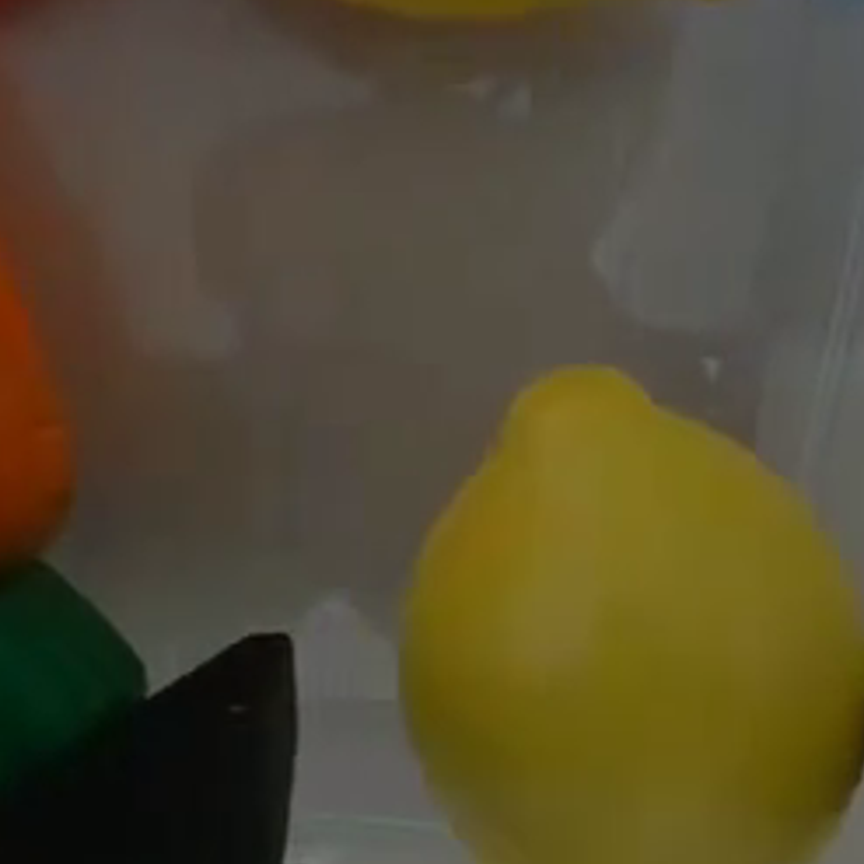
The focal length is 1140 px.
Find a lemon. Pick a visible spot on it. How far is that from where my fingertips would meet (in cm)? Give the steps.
Where the fingertips would meet: pixel (588, 699), depth ≈ 11.0 cm
Lemon: pixel (634, 659), depth ≈ 9.5 cm
Forward = object depth − fingertip depth = 9.5 − 11.0 = -1.5 cm
Right of the fingertips ≈ 0.3 cm
Down from the fingertips ≈ -0.6 cm
Total distance = √(forward² + right² + down²) = √((-1.5)² + 0.3² + (-0.6)²) = 1.6 cm
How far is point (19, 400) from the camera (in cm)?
9.4
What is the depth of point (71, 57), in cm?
11.4
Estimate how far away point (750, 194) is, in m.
0.125
